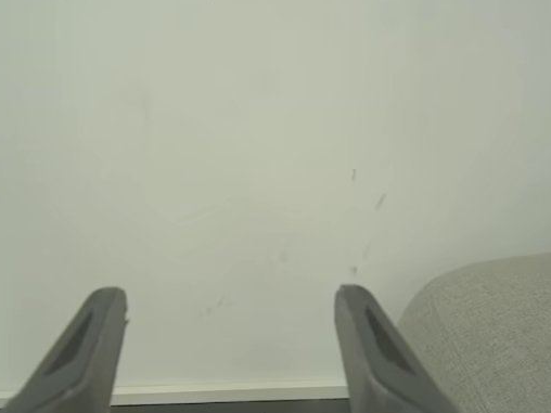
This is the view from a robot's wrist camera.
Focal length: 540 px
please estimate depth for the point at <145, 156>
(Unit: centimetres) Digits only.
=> 63.5
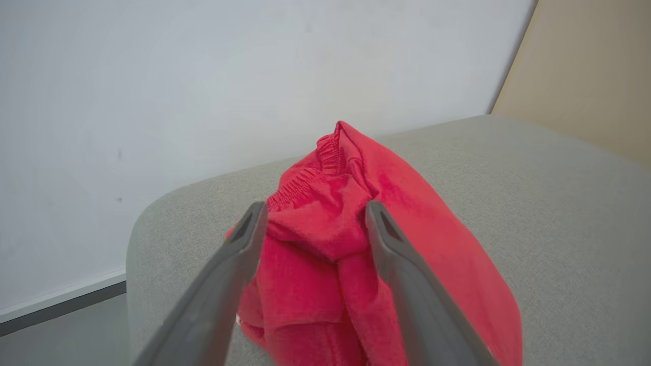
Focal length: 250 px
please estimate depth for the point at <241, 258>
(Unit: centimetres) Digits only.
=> 7.9
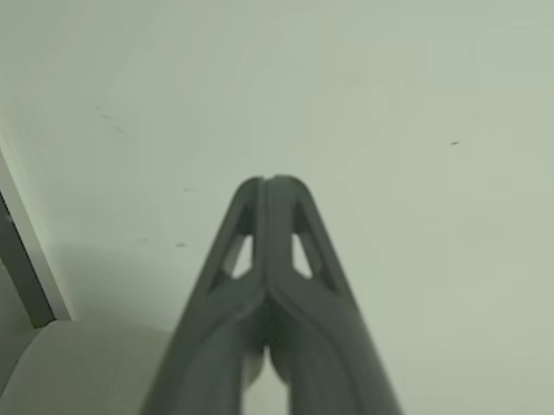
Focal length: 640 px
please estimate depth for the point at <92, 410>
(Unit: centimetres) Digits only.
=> 69.3
